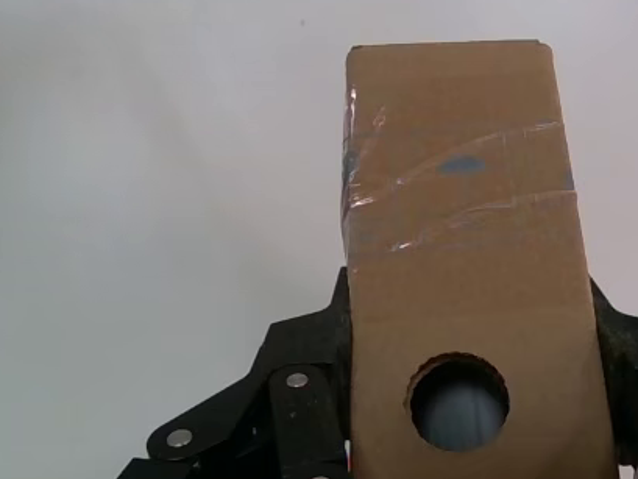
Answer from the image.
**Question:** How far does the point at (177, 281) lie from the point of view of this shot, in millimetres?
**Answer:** Roughly 420 millimetres from the viewpoint.

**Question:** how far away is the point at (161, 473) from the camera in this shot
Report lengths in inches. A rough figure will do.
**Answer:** 4 inches or so.

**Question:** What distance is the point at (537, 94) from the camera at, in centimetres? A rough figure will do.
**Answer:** Close to 16 centimetres.

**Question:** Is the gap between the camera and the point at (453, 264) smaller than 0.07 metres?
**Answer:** No

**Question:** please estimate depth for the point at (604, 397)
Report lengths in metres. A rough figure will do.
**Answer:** It's about 0.12 metres away.

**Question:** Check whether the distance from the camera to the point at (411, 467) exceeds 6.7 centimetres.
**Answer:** Yes

